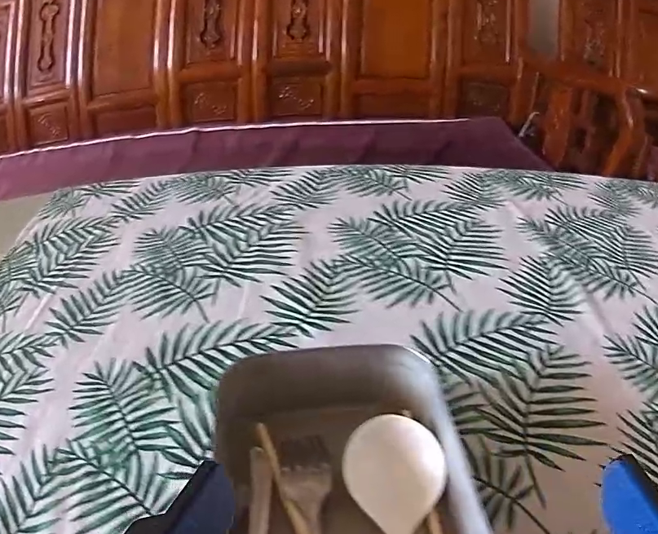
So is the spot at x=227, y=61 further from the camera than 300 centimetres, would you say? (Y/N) N
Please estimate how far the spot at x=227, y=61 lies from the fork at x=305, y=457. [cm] Best guess: 114.1 centimetres.
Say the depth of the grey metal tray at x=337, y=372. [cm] 29.4 centimetres or so.
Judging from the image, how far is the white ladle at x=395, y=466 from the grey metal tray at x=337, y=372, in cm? My estimate is 6.8 centimetres.
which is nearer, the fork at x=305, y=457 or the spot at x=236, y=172 It looks like the fork at x=305, y=457 is nearer.
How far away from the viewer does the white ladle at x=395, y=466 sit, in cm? 25.2 centimetres or so.
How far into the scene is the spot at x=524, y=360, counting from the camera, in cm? The spot at x=524, y=360 sits about 35.0 centimetres away.
